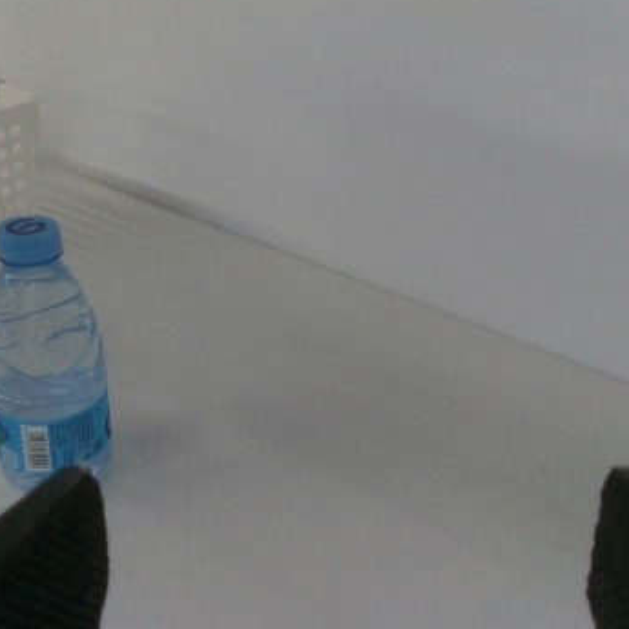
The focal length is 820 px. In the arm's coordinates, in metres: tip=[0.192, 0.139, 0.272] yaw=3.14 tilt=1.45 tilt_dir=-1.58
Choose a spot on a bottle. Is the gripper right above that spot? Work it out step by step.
Bottle: at (50, 367)
Where the gripper would land: below the image
Error right in the image ~ -0.134 m
Error up in the image ~ 0.284 m
Image right, in the arm's axes = (cos(yaw), sin(yaw)) = (cos(3.14), sin(3.14)) = (-1.000, 0.002)
Image up, in the arm's axes = (-sin(yaw), cos(yaw)) = (-0.002, -1.000)
Move = error right * image right + error up * image up = -0.134 * (-1.000, 0.002) + 0.284 * (-0.002, -1.000) = (0.133, -0.284) m
New position = tip + move = (0.192, 0.139) + (0.133, -0.284) = (0.325, -0.145) m
Length of the move = sqrt(0.133**2 + (-0.284)**2) = 0.314 m
Lined up (within 0.02 m)? 0.314 >= 0.02, so no
